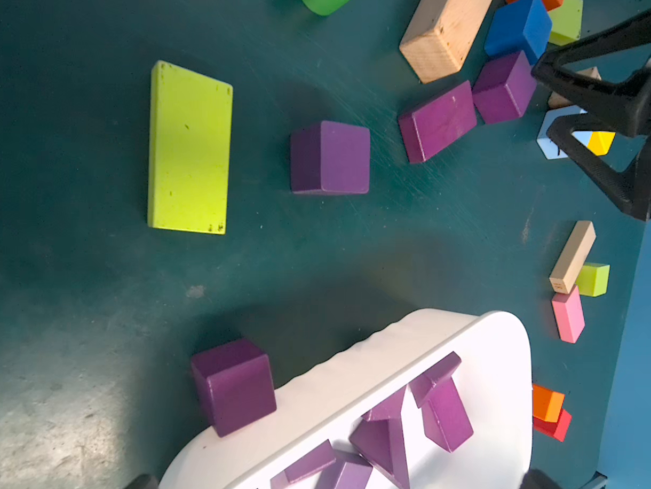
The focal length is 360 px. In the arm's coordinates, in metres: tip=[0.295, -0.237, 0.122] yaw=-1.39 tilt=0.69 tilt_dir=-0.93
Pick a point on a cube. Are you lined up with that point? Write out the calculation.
Cube: at (234, 387)
Where the gripper would land, going straight down: (230, 372)
Offset right in the picture ≈ 0.002 m
Offset up in the picture ≈ -0.006 m
Picture right, in the arm's axes = (cos(yaw), sin(yaw)) = (cos(-1.39), sin(-1.39)) = (0.180, -0.984)
Picture up, in the arm's axes = (-sin(yaw), cos(yaw)) = (0.984, 0.180)
Move = offset right × picture right + offset up × picture up = 0.002 × (0.180, -0.984) + (-0.006) × (0.984, 0.180) = (-0.006, -0.003) m
Goal = tip + move = (0.295, -0.237) + (-0.006, -0.003) = (0.289, -0.240) m
Length of the move = √((-0.006)² + (-0.003)²) = 0.007 m
Lined up (within 0.02 m)? 0.007 < 0.02, so yes
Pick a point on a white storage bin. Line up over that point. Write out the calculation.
White storage bin: at (469, 483)
Where the gripper would land, going straight down: (230, 372)
Offset right in the picture ≈ 0.180 m
Offset up in the picture ≈ -0.133 m
Picture right, in the arm's axes = (cos(yaw), sin(yaw)) = (cos(-1.39), sin(-1.39)) = (0.180, -0.984)
Picture up, in the arm's axes = (-sin(yaw), cos(yaw)) = (0.984, 0.180)
Move = offset right × picture right + offset up × picture up = 0.180 × (0.180, -0.984) + (-0.133) × (0.984, 0.180) = (-0.098, -0.201) m
Goal = tip + move = (0.295, -0.237) + (-0.098, -0.201) = (0.197, -0.438) m
Length of the move = √((-0.098)² + (-0.201)²) = 0.224 m
Lined up before the move (within 0.02 m)? 0.224 ≥ 0.02, so no
